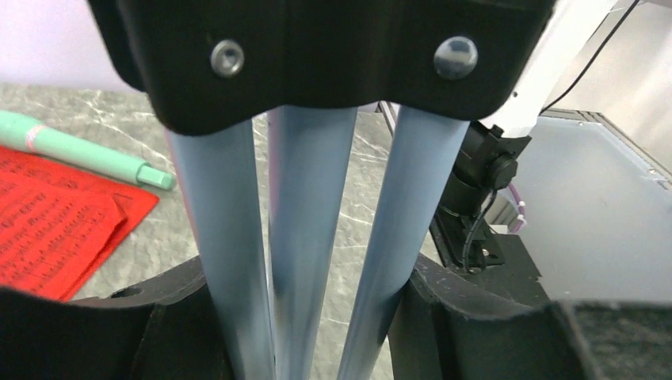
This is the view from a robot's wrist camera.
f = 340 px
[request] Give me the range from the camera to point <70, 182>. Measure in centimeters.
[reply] 40.5 cm
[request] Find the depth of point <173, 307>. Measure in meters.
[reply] 0.068 m
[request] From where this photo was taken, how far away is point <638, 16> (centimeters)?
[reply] 73.3 cm
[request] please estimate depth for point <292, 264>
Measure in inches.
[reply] 3.4 in
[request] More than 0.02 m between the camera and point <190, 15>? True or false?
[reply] True
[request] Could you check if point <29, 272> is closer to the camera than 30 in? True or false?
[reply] True
